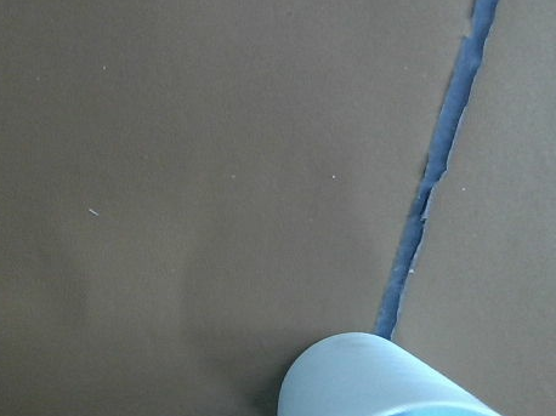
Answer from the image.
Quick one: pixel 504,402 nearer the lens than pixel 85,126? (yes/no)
no

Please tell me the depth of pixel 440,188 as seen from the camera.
I'd estimate 8.7 inches.

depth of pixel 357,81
I'd estimate 8.4 inches.

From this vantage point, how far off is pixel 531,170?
8.8 inches or so.

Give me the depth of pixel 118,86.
Looks like 8.1 inches.

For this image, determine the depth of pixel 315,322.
8.8 inches.

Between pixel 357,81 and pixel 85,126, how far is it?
Approximately 4.0 inches.

